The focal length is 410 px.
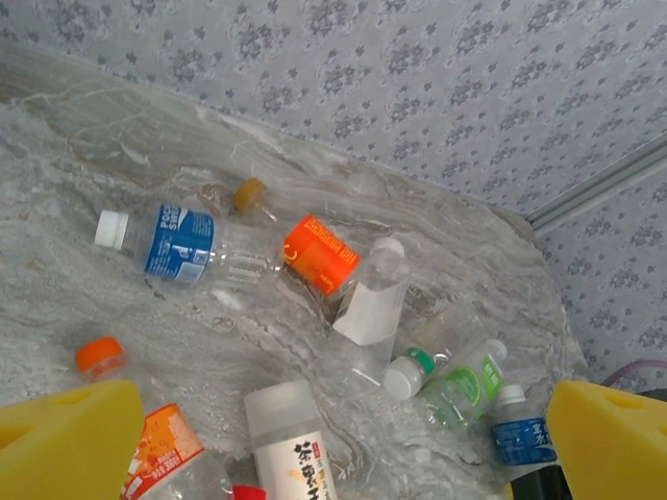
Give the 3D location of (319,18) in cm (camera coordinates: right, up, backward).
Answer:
(-2.1, 25.9, -45.3)

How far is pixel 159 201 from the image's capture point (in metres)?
0.416

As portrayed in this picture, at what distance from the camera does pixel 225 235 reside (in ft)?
1.203

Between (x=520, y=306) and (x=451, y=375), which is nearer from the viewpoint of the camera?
(x=451, y=375)

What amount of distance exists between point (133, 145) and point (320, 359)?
0.986ft

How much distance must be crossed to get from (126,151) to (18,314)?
19.1 centimetres

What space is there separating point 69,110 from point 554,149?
0.725 m

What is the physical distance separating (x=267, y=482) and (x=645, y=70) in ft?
2.356

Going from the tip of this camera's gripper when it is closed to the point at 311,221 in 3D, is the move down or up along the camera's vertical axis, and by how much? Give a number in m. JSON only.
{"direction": "up", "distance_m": 0.066}

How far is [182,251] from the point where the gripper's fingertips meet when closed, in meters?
0.284

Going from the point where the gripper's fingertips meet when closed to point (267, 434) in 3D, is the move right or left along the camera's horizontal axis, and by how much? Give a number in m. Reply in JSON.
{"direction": "left", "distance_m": 0.058}

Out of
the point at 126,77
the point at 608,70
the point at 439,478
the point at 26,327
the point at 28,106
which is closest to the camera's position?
the point at 26,327

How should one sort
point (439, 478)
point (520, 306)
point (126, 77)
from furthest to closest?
point (520, 306), point (126, 77), point (439, 478)

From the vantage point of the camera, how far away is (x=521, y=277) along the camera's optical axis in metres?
0.747

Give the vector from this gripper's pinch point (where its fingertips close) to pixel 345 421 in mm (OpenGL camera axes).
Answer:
(6, -139, -322)

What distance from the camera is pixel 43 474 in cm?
6.5

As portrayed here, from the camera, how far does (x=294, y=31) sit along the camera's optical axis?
0.462m

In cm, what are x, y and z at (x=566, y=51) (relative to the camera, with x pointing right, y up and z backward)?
(30.3, 26.5, -53.7)

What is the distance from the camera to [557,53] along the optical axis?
0.537 m

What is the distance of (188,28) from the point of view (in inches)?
17.39

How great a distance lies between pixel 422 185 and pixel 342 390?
40.3 centimetres

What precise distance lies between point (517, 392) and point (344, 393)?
0.238 meters

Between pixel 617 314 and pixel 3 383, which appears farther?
pixel 617 314

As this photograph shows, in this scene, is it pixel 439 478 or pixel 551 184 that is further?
pixel 551 184

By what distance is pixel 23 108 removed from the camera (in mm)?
382

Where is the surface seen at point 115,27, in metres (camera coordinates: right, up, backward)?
(-0.238, 0.237, -0.430)

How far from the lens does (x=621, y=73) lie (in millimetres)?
584
